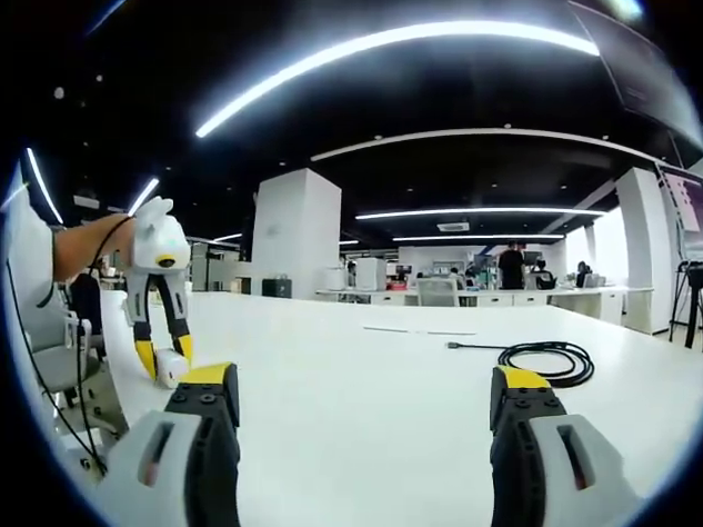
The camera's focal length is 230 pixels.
(1) From where this photo was taken, how far away is the spot at x=449, y=305?
Solution: Maybe 2.01 meters.
(2) Is the spot at x=269, y=286 farther from the camera than the spot at x=473, y=441? (yes/no)
Solution: yes
(3) So which is further, the spot at x=492, y=349 or the spot at x=358, y=285?
Solution: The spot at x=358, y=285, I'd say.
(4) the depth at the spot at x=273, y=102?
Solution: Estimated at 2.10 meters.
